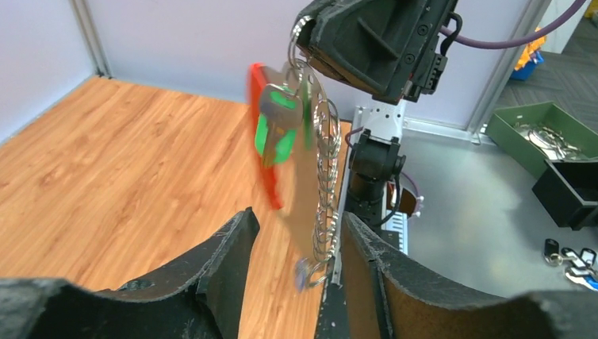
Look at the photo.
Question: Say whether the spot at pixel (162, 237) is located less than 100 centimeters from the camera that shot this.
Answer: yes

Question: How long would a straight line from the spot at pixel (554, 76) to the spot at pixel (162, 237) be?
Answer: Close to 365.7 centimeters.

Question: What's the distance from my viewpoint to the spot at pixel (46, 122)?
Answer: That's 77.1 centimeters.

